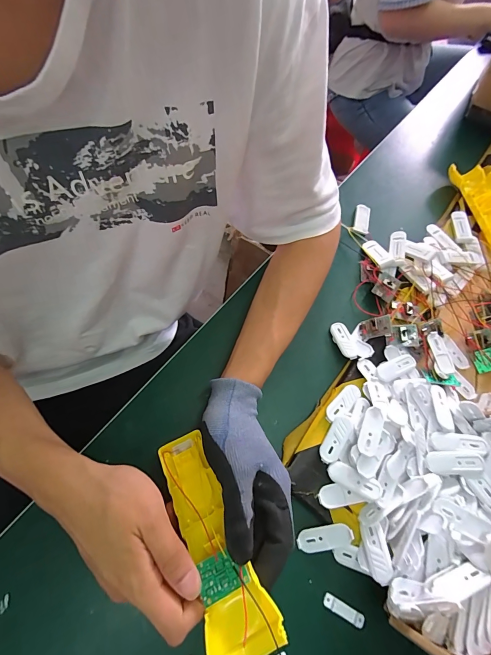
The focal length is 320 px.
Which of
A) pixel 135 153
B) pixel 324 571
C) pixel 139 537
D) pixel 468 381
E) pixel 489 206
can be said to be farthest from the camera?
pixel 489 206

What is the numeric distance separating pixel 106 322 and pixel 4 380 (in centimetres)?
11.8

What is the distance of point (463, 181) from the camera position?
0.497m

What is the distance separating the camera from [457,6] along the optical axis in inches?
28.98

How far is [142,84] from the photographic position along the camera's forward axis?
21.1cm

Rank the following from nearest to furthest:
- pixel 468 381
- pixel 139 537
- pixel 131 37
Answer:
pixel 131 37, pixel 139 537, pixel 468 381

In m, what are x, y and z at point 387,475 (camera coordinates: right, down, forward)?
(0.132, 0.137, 0.294)

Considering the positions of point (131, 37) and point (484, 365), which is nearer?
point (131, 37)

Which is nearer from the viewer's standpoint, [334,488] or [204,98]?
[204,98]

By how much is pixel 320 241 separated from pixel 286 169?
3.76 inches

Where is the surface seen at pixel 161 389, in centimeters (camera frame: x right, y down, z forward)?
(-9.1, 6.8, 34.6)

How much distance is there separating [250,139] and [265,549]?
32.6cm

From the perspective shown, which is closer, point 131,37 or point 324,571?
point 131,37

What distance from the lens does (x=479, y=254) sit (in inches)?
17.30

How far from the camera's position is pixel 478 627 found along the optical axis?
0.776 feet

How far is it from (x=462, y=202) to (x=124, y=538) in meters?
0.609

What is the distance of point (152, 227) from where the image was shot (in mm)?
316

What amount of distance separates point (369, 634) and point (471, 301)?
375 mm

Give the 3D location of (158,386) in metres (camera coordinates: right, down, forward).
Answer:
(-0.095, 0.064, 0.347)

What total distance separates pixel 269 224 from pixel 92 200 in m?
0.175

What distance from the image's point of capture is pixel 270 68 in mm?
220

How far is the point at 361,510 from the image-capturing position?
0.294m

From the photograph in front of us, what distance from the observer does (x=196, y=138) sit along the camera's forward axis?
0.810 feet
